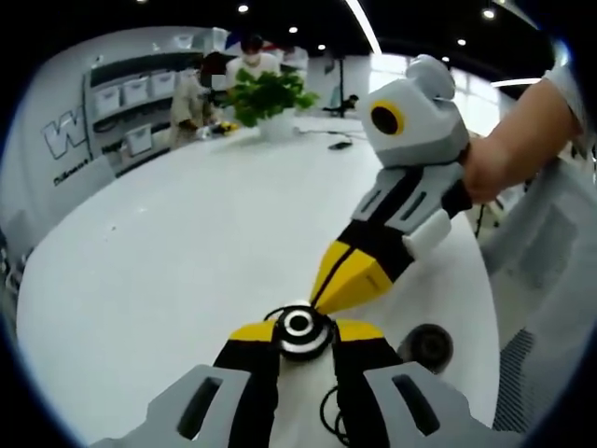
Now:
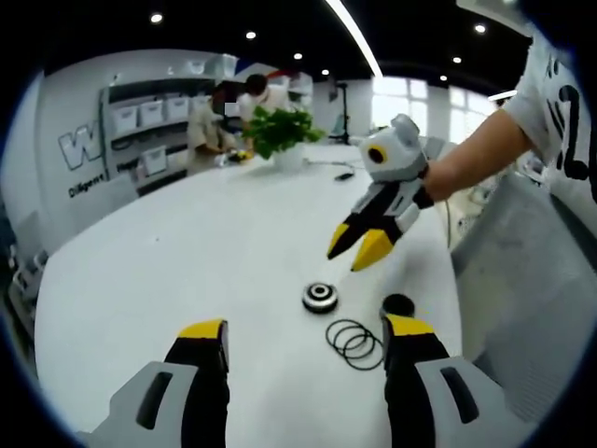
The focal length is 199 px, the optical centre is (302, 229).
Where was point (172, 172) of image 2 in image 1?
[157, 150]
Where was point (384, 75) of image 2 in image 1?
[383, 52]
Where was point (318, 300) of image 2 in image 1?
[297, 341]
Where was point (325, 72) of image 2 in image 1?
[321, 47]
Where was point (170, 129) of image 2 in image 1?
[156, 106]
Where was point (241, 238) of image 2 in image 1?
[201, 223]
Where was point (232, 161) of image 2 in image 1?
[216, 133]
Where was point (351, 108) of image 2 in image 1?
[347, 83]
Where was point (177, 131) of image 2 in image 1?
[163, 108]
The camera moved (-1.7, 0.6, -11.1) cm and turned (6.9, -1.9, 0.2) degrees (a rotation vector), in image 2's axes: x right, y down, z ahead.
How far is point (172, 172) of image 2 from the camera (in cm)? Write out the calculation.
In image 1: (157, 150)
Lens distortion: too large to triangulate
Depth ~ 180.6 cm
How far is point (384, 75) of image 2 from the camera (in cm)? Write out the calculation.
In image 1: (383, 52)
Lens distortion: too large to triangulate
Depth ~ 329.0 cm
